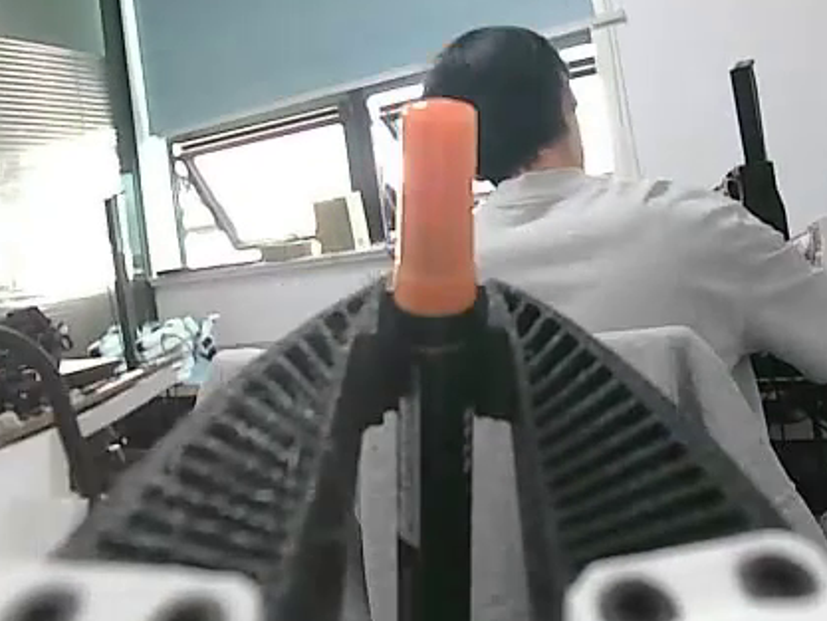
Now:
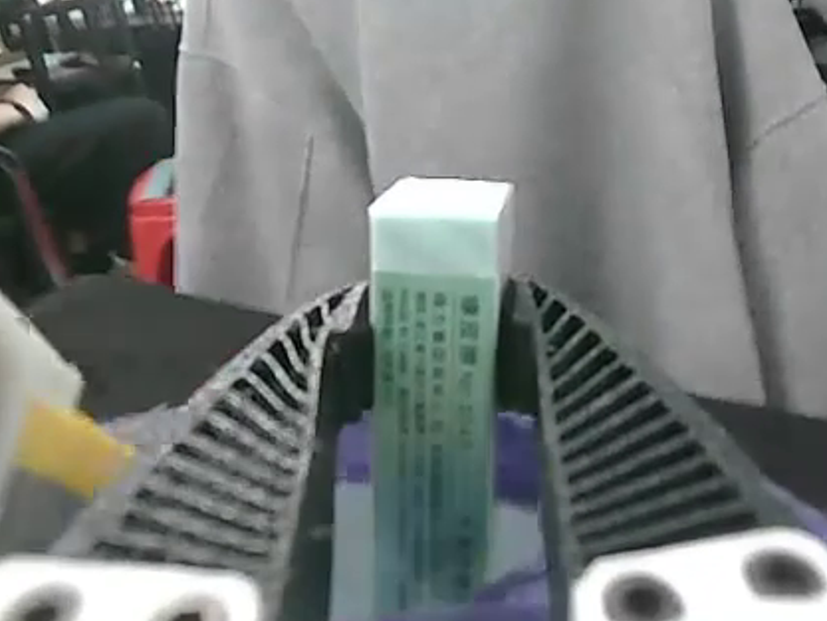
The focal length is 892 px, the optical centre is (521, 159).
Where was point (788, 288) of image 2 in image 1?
out of view
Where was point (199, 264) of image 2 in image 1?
out of view
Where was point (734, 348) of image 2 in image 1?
out of view
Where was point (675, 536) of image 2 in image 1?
on the gripper
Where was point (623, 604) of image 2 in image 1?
on the gripper
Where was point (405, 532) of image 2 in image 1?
out of view
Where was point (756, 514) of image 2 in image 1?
on the gripper
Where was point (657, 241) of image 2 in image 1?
out of view
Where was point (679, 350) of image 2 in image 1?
out of view
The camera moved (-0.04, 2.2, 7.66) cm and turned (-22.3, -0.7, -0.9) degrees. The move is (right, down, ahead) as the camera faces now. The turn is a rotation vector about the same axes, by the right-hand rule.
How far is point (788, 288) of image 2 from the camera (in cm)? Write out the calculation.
Match in image 1: out of view, so can't triangulate
Depth by eye: about 51.2 cm
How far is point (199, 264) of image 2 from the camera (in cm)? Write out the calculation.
Match in image 1: out of view, so can't triangulate
Depth by eye: about 67.5 cm
